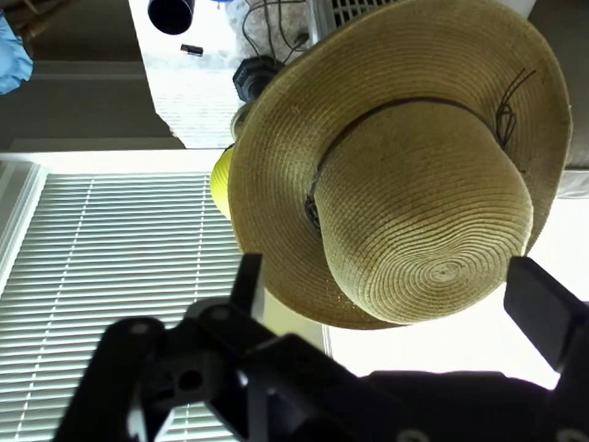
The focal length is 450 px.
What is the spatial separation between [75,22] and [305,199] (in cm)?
144.4

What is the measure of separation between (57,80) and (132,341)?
1684 millimetres

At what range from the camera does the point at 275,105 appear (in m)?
0.334

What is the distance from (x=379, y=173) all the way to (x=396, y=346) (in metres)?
0.870

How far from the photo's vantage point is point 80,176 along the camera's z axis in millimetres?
1304

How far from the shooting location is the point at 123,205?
1249 mm

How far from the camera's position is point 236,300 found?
0.125 m

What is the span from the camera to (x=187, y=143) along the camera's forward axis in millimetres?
1183

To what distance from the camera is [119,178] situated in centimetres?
130.7

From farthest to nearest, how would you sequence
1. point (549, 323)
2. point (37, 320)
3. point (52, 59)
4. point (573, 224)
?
point (52, 59), point (573, 224), point (37, 320), point (549, 323)

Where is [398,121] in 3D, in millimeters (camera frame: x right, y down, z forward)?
(74, -70, 319)

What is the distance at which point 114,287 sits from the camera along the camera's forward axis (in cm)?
109.8

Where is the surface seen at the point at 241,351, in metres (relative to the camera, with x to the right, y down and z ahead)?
(-0.012, 0.028, 0.098)

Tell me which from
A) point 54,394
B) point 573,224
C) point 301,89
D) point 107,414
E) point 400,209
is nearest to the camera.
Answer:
point 107,414

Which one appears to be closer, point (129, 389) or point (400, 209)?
point (129, 389)

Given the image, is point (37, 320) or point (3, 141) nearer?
point (37, 320)

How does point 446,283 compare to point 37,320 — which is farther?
point 37,320

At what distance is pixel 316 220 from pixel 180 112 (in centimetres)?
82.2

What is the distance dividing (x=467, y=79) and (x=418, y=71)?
1.74 inches

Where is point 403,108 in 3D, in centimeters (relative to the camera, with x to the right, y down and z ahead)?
(7.8, -8.1, 32.4)

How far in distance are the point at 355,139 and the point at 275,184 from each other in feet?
0.272

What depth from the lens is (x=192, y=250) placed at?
1.173 m

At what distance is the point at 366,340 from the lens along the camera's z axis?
1.092m
